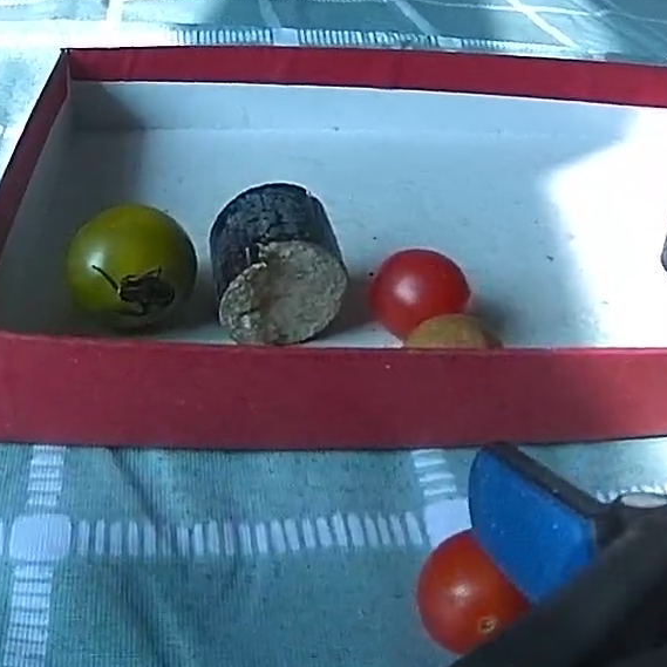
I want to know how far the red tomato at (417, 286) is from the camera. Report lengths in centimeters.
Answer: About 22.3 cm
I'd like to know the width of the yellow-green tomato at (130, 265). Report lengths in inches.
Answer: About 1.3 in
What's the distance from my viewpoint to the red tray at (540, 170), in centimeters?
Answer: About 32.5 cm
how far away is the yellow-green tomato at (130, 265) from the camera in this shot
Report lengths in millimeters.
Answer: About 222 mm
